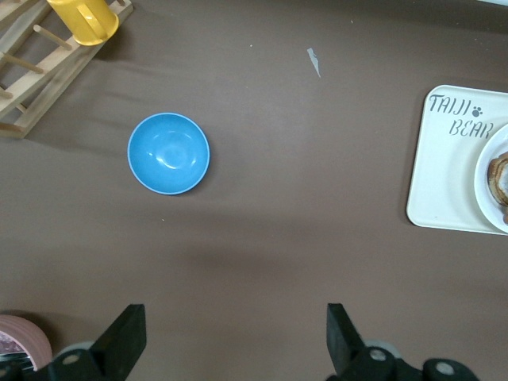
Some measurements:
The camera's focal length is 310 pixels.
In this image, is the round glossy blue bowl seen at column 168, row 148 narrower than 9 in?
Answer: yes
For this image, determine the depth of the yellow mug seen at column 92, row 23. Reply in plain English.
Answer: 17.1 in from the camera.
